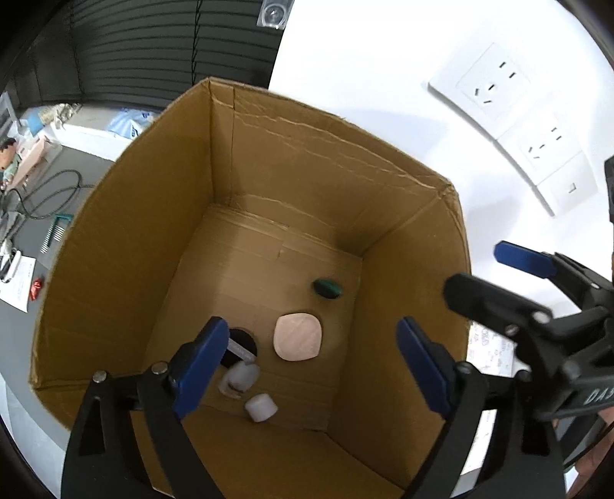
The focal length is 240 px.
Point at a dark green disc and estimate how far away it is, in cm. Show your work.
Position in the image: (327, 289)
Endpoints: (311, 284), (342, 292)
Apparent size = √((342 − 311)² + (292 − 284)²) = 32 px
True size ≈ 4.3 cm
Distance from the camera = focal length × true size / apparent size = 240 × 4.3 / 32 = 32.2 cm
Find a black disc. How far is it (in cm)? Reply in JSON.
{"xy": [241, 342], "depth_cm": 26.8}
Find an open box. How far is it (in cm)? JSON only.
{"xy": [127, 238], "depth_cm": 15.7}
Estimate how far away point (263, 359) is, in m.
0.28
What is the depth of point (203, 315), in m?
0.28
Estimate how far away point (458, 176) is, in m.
0.31
